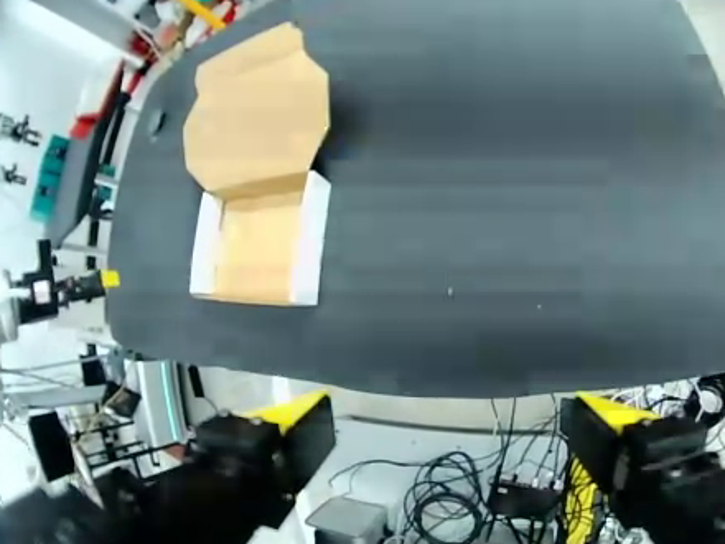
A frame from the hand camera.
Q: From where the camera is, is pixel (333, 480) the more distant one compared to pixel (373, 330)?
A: yes
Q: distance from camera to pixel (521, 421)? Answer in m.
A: 0.901
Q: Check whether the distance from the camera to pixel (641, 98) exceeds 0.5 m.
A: no
